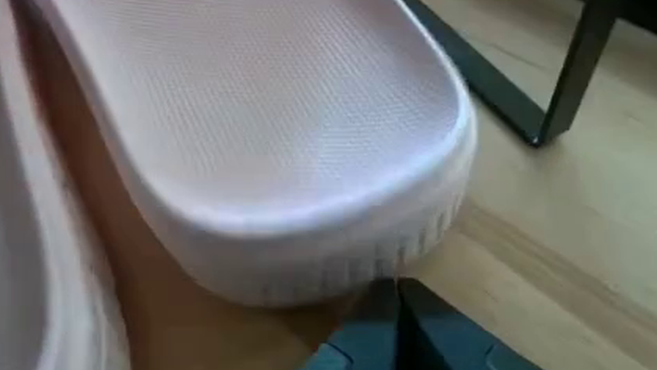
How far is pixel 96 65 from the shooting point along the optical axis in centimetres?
11.9

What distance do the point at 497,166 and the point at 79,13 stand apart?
0.11 m

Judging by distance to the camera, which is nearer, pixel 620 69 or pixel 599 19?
pixel 599 19

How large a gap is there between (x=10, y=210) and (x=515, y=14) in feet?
0.49

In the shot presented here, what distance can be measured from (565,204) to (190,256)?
86 millimetres

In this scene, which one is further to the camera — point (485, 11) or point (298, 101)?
point (485, 11)

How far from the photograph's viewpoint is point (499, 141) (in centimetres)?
13.3

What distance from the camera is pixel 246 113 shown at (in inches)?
4.50

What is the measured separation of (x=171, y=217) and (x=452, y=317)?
5.3 cm

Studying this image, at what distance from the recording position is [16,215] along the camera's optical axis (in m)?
0.12

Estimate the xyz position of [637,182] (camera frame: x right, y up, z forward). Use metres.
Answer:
(0.076, 0.001, 0.122)

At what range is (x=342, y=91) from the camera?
11.7 centimetres

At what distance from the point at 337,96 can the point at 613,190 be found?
0.232 ft

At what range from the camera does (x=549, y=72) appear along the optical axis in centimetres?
14.6

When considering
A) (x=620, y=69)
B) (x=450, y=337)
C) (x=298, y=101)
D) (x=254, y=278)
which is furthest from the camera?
(x=620, y=69)

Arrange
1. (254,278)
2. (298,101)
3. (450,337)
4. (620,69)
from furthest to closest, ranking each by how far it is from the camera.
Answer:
(620,69), (298,101), (254,278), (450,337)

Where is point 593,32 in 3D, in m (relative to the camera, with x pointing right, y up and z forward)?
(0.057, 0.033, 0.108)

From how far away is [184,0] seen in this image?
0.453ft

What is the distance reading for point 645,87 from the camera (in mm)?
139

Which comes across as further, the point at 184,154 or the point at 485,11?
the point at 485,11

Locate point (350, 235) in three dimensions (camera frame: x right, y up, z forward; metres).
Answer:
(0.004, -0.009, 0.092)

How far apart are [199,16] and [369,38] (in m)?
0.04

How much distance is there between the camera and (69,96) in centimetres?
14.1
